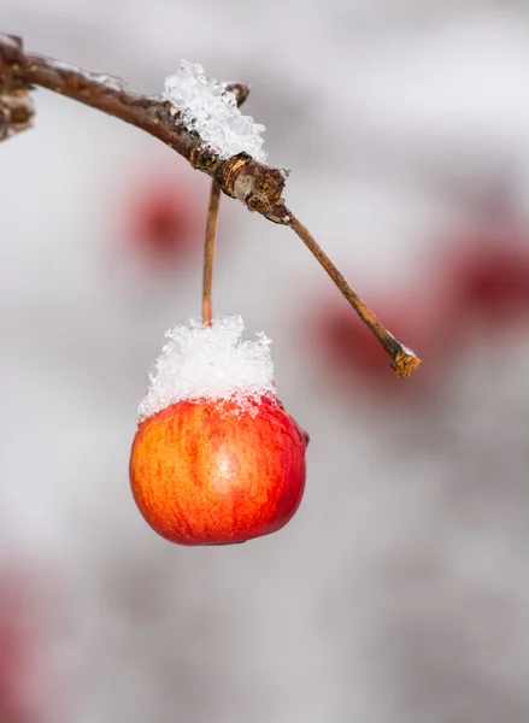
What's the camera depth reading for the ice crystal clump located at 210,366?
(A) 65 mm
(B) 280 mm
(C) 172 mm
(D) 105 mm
(D)
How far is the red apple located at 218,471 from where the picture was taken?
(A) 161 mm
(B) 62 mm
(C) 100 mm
(C)
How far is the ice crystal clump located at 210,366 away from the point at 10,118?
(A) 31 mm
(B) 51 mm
(A)
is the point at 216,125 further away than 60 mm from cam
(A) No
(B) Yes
(B)
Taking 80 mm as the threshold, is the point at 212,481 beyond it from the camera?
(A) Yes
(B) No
(A)
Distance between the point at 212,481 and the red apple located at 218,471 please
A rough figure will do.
1 mm
